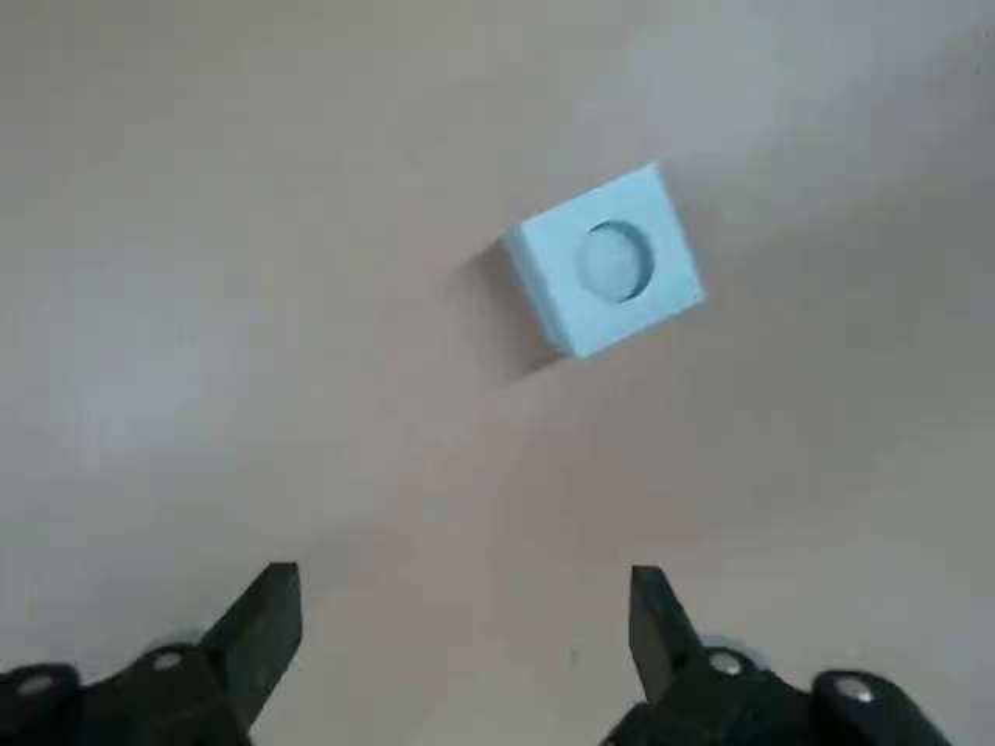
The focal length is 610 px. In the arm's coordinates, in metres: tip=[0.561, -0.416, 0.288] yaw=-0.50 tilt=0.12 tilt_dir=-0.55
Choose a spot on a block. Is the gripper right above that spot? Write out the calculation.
Block: at (602, 263)
Spot straight below the gripper: (448, 399)
Error right in the picture ≈ 0.092 m
Error up in the picture ≈ 0.094 m
Picture right, in the arm's axes = (cos(yaw), sin(yaw)) = (cos(-0.50), sin(-0.50)) = (0.878, -0.479)
Picture up, in the arm's axes = (-sin(yaw), cos(yaw)) = (0.479, 0.878)
Move = error right * picture right + error up * picture up = 0.092 * (0.878, -0.479) + 0.094 * (0.479, 0.878) = (0.126, 0.038) m
Goal = tip + move = (0.561, -0.416) + (0.126, 0.038) = (0.687, -0.378) m
Length of the move = sqrt(0.126^2 + 0.038^2) = 0.132 m
Lined up (within 0.02 m)? 0.132 >= 0.02, so no
